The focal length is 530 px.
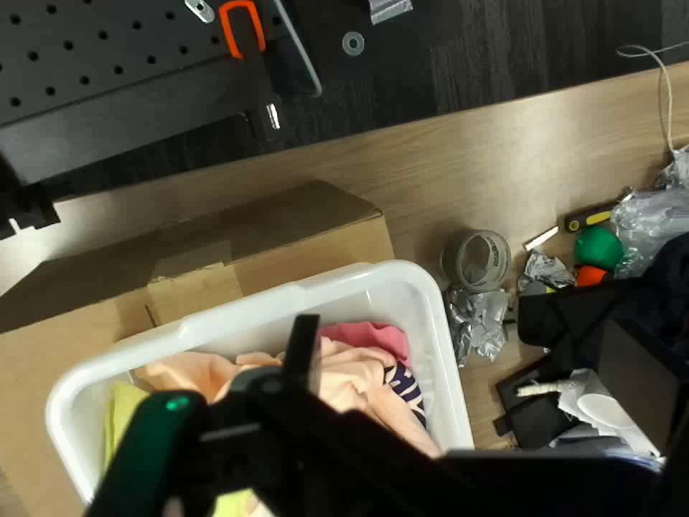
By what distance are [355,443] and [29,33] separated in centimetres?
42.4

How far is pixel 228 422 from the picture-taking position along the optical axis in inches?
4.40

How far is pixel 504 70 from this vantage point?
4.906ft

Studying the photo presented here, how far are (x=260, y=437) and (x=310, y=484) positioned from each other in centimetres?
1.9

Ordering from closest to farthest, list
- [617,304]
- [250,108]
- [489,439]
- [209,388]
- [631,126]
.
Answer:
1. [209,388]
2. [250,108]
3. [617,304]
4. [631,126]
5. [489,439]

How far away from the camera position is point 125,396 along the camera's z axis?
0.398 m

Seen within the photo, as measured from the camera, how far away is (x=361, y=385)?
1.396ft

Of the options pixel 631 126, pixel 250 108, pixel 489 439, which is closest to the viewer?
pixel 250 108

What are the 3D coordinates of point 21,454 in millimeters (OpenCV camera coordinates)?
(-255, 155, 426)

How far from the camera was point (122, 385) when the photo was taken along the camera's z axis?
40.4 cm

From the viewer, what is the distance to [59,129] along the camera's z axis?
0.417 metres

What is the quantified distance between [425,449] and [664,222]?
21.54 inches

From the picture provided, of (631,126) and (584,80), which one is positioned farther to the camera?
(584,80)

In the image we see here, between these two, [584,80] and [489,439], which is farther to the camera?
[584,80]

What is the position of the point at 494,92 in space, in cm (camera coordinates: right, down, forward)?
(43.0, -47.8, 150.0)

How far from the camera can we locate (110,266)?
53.3 cm

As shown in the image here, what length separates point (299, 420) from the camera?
102 millimetres

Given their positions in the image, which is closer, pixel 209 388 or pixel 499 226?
pixel 209 388

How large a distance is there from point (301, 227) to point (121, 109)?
0.567ft

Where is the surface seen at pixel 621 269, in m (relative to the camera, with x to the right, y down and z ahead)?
(0.413, 0.017, 0.771)

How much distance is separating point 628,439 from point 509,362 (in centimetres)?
22.2

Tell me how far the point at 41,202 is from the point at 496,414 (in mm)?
715

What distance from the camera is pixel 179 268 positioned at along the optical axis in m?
0.447
